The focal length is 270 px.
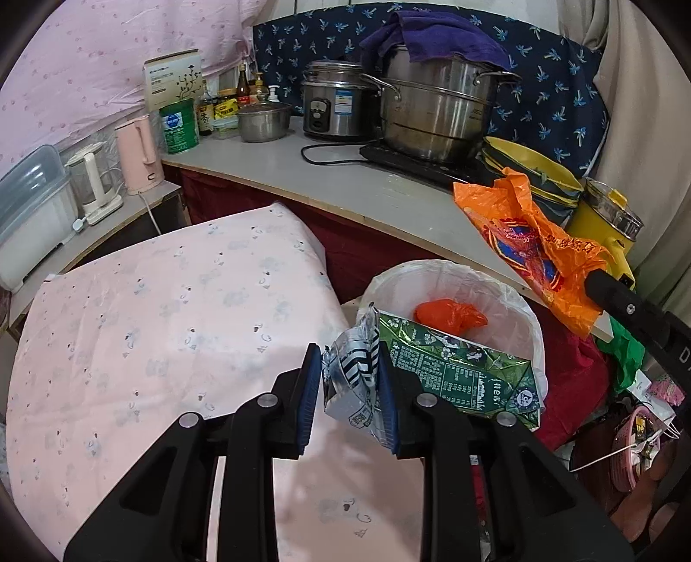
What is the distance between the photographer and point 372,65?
46.2 cm

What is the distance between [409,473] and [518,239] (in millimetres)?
217

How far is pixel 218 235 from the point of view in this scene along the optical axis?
0.42m

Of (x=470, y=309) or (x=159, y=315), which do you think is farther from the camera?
(x=470, y=309)

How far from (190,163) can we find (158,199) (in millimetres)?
143

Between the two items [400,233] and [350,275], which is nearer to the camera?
[400,233]

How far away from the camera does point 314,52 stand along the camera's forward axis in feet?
2.53

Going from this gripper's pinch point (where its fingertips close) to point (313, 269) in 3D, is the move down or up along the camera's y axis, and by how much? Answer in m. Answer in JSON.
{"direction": "up", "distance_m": 0.050}

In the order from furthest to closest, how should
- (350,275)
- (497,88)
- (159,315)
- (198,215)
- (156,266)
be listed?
1. (198,215)
2. (350,275)
3. (497,88)
4. (156,266)
5. (159,315)

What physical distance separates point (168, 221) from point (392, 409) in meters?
0.85

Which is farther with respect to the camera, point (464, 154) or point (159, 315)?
point (464, 154)

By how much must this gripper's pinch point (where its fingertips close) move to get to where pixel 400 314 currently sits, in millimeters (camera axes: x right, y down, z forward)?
(87, 20, 288)

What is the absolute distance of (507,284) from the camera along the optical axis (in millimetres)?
349

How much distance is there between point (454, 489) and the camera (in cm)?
4.2

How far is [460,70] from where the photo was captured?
1.175 ft

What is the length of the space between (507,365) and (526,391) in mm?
21

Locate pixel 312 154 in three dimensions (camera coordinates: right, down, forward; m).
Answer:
(-0.088, -0.330, 0.638)

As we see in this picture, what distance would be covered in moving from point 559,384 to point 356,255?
64.4 centimetres

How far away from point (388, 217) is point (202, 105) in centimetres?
93.6

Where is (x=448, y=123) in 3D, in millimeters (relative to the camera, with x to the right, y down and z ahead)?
(214, -327, 455)

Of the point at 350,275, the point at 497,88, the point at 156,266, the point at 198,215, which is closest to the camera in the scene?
the point at 156,266

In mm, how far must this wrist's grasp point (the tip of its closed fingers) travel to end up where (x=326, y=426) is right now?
138

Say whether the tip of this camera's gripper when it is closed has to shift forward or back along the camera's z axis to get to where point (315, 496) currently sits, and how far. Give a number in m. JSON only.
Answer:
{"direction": "forward", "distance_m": 0.042}

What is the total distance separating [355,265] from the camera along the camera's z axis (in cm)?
65.3

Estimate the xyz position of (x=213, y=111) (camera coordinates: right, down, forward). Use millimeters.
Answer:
(-538, -684, 819)

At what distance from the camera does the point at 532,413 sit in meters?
0.11

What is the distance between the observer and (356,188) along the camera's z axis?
50.3 centimetres
